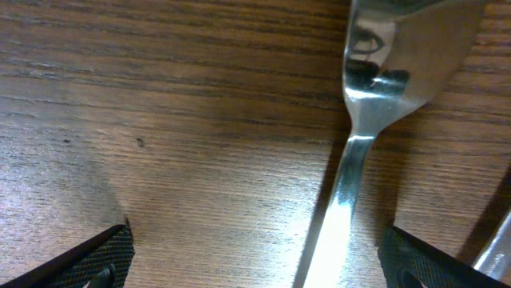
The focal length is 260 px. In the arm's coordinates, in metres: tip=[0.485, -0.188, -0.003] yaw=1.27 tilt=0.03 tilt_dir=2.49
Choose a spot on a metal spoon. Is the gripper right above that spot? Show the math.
Metal spoon: pixel (410, 35)
Going straight down, the gripper lands at: (252, 233)
Error right in the image ≈ 0.041 m
Error up in the image ≈ 0.069 m
Image right, in the arm's axes = (cos(yaw), sin(yaw)) = (cos(1.27), sin(1.27)) = (0.296, 0.955)
Image up, in the arm's axes = (-sin(yaw), cos(yaw)) = (-0.955, 0.296)
Move = error right × image right + error up × image up = 0.041 × (0.296, 0.955) + 0.069 × (-0.955, 0.296) = (-0.054, 0.060) m
New position = tip + move = (0.485, -0.188) + (-0.054, 0.060) = (0.431, -0.128) m
Length of the move = √((-0.054)² + 0.060²) = 0.081 m
Lined up (within 0.02 m)? 0.081 ≥ 0.02, so no
